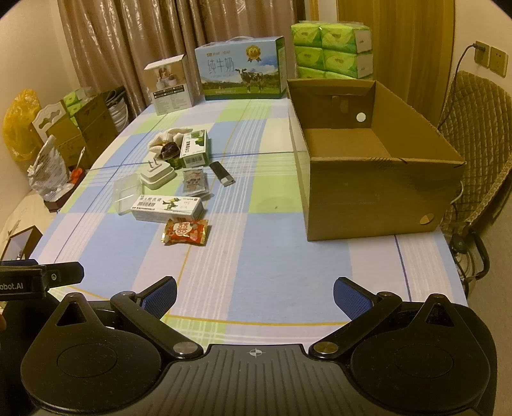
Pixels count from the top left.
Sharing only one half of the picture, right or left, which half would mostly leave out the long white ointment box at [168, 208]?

Right

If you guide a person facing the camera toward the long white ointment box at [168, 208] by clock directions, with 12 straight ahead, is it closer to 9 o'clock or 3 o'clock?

3 o'clock

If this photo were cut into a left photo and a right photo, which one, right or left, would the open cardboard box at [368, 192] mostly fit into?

Right

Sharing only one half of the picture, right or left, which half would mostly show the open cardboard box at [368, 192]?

Right

